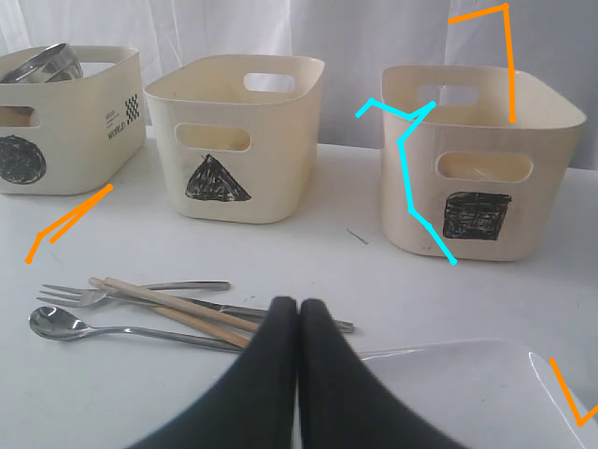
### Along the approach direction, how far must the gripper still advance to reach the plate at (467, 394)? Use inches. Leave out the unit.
6.0

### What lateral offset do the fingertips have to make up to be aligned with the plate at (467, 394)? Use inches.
4.7 to the right

